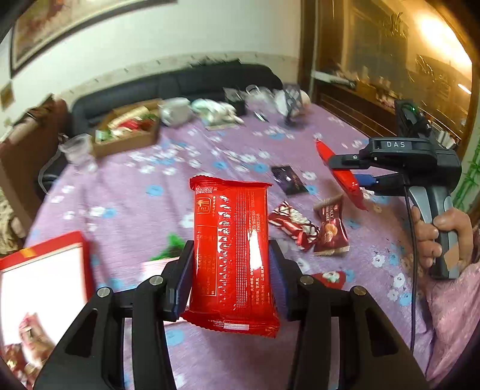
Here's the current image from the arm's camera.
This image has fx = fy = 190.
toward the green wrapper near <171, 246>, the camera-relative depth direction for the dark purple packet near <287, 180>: closer
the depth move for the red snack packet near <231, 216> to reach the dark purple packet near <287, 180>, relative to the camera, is farther
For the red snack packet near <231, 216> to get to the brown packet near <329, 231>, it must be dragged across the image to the right.
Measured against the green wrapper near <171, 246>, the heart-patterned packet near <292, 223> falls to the right in the image.
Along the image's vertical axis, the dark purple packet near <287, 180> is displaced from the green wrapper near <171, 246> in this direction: up.
